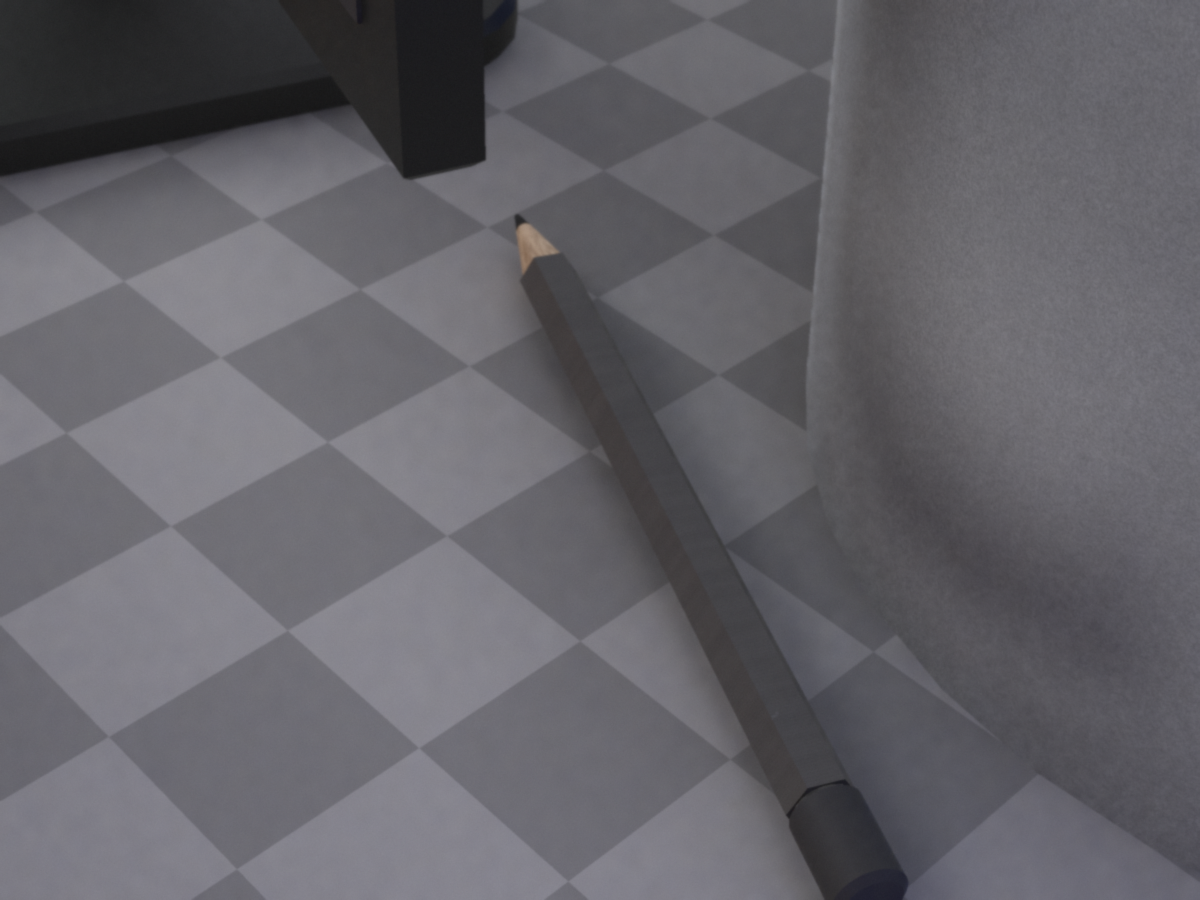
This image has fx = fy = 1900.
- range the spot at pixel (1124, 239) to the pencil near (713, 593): 3.2 inches
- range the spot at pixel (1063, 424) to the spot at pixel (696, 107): 6.6 inches
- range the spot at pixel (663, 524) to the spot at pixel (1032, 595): 2.2 inches
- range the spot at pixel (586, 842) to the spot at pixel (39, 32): 8.2 inches
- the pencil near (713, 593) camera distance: 9.8 inches
